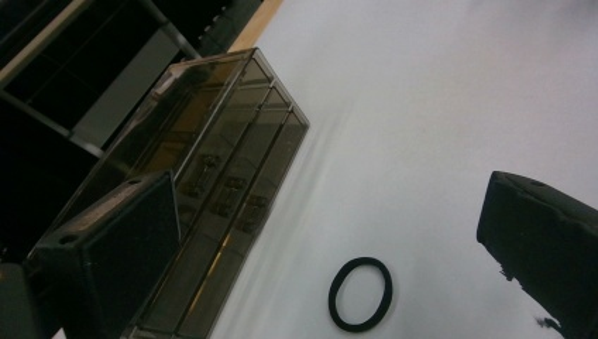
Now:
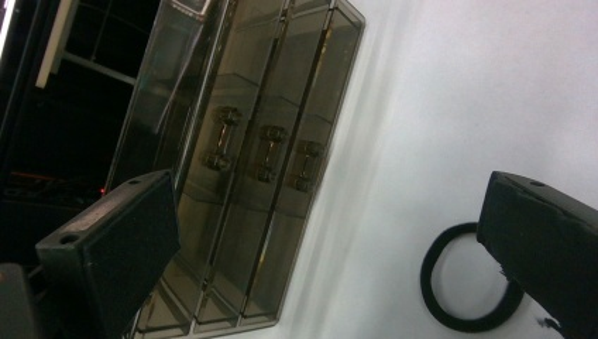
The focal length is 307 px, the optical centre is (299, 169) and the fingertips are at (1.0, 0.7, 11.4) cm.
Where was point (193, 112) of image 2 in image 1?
[187, 152]
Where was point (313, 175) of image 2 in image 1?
[258, 221]
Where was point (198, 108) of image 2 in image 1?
[191, 150]
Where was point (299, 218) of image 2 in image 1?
[240, 255]
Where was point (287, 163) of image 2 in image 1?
[240, 207]
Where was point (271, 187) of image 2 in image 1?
[226, 221]
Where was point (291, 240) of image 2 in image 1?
[228, 275]
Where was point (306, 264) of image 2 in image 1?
[238, 297]
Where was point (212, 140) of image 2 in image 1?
[192, 176]
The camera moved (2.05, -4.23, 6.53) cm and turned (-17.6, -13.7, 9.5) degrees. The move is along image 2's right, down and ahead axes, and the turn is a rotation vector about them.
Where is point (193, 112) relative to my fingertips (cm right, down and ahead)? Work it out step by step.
Same point in image 1: (187, 152)
Lens distortion: small
Without the rotation = (187, 152) rotated by (17.6, 13.7, -9.5) degrees = (252, 70)
Disparity in x = 252 - 193 = 59 px
Pixels from centre = 252 - 299 = -47 px
Depth = (focal length × move right - pixels from centre × move ahead) / disparity = (307 × 2.05 - (-47) × 6.53) / 59 = (629.35 - (-306.91)) / 59 = 936.26 / 59 = 15.9 cm
Right of the camera = (x - centre x) × depth / focal length = (193 - 299) × 15.9 / 307 = -5.5 cm
Down from the camera = (y - centre y) × depth / focal length = (112 - 169) × 15.9 / 307 = -3.0 cm
Offset = (right, down, depth) - fingertips = (-5.5, -3.0, 15.9) - (1.0, 0.7, 11.4) = (-6.5, -3.7, 4.5) cm
Between the fingers? no
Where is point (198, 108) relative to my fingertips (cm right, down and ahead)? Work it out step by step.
Same point in image 1: (191, 150)
Lens distortion: small
Without the rotation = (191, 150) rotated by (17.6, 13.7, -9.5) degrees = (255, 67)
Disparity in x = 255 - 198 = 57 px
Pixels from centre = 255 - 299 = -44 px
Depth = (focal length × move right - pixels from centre × move ahead) / disparity = (307 × 2.05 - (-44) × 6.53) / 57 = (629.35 - (-287.32)) / 57 = 916.67 / 57 = 16.1 cm
Right of the camera = (x - centre x) × depth / focal length = (198 - 299) × 16.1 / 307 = -5.3 cm
Down from the camera = (y - centre y) × depth / focal length = (108 - 169) × 16.1 / 307 = -3.2 cm
Offset = (right, down, depth) - fingertips = (-5.3, -3.2, 16.1) - (1.0, 0.7, 11.4) = (-6.3, -3.9, 4.7) cm
Between the fingers? no
